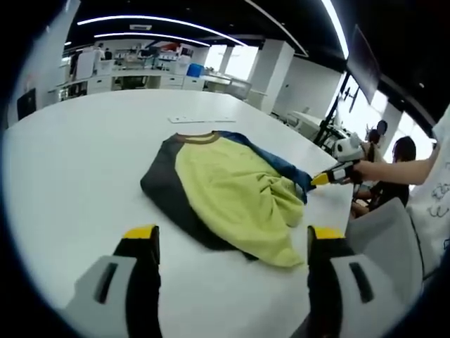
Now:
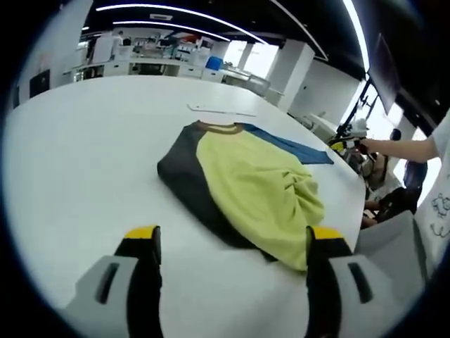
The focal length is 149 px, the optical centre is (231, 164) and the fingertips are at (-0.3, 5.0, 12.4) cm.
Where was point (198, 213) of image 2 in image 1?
[180, 221]
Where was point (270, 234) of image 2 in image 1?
[248, 235]
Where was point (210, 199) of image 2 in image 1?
[189, 208]
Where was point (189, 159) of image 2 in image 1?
[169, 172]
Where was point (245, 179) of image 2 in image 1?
[221, 186]
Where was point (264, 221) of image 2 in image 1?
[241, 223]
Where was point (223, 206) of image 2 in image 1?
[201, 213]
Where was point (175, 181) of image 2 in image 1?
[157, 194]
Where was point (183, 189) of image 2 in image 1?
[164, 200]
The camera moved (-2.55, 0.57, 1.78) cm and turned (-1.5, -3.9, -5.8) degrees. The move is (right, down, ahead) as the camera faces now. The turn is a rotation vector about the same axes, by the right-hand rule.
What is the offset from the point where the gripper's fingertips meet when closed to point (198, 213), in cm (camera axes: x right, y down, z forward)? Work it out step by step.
Same point in image 1: (180, 221)
Lens distortion: too large to triangulate
Estimated depth ≈ 18.3 cm
Right of the camera ≈ -4.3 cm
Down from the camera ≈ 6.3 cm
From the fingertips = (right, down, depth) - fingertips = (-4.3, 6.3, 18.3) - (-0.3, 5.0, 12.4) = (-4.0, 1.3, 5.9) cm
Is that point where the fingertips would close? no
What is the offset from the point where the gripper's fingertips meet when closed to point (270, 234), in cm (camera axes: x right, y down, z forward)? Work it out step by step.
Same point in image 1: (248, 235)
Lens distortion: too large to triangulate
Estimated depth ≈ 16.8 cm
Right of the camera ≈ 4.9 cm
Down from the camera ≈ 8.8 cm
From the fingertips = (right, down, depth) - fingertips = (4.9, 8.8, 16.8) - (-0.3, 5.0, 12.4) = (5.2, 3.8, 4.4) cm
Is that point where the fingertips would close? no
